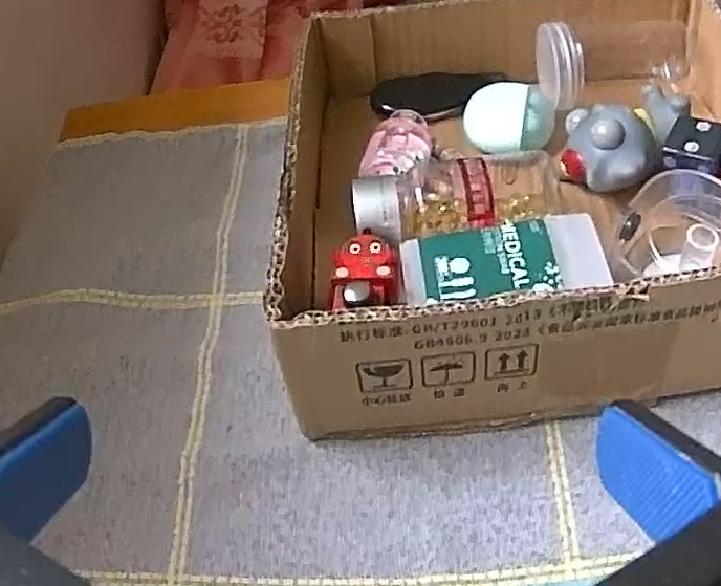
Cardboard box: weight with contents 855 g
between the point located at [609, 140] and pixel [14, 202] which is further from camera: pixel [14, 202]
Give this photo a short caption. Cardboard box of assorted items
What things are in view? An open cardboard box holds a red toy, a green and white pack, clear plastic containers, a mint and white case, a pink bottle, a grey figure, a dark cube and a black object, on a grey cloth between blue gripper jaws.
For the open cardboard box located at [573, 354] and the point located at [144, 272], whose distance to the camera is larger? the point located at [144, 272]
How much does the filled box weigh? The filled cardboard box weighs 855 g.
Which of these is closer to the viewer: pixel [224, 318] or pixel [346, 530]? pixel [346, 530]
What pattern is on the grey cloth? Yellow checked lines
